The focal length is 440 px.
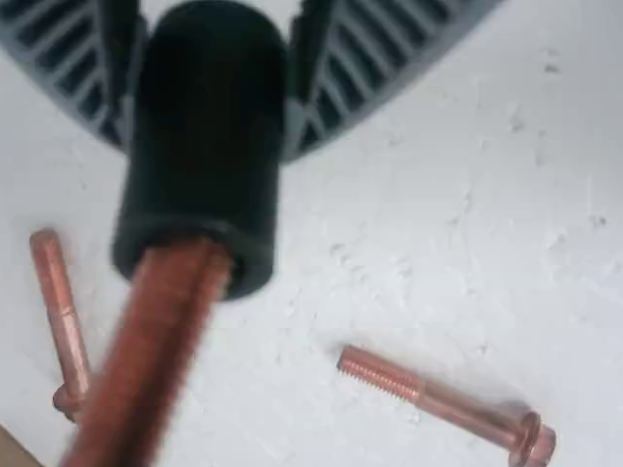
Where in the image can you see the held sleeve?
(198,146)

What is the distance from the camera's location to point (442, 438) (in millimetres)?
219

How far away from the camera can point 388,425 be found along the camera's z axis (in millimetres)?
222

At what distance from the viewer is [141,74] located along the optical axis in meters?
0.112

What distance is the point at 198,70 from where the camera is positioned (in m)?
0.108
